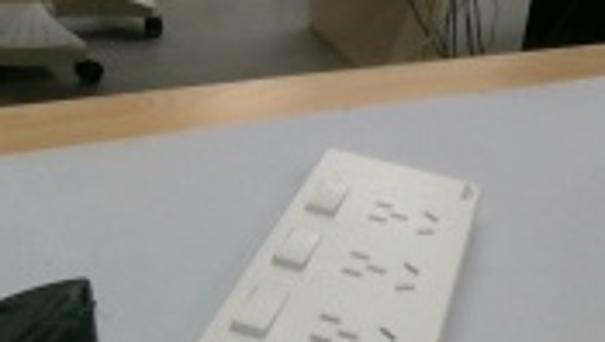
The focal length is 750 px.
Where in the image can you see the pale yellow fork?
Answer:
I can't find the pale yellow fork in this picture.
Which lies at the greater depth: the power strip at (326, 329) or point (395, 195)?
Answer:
Point (395, 195).
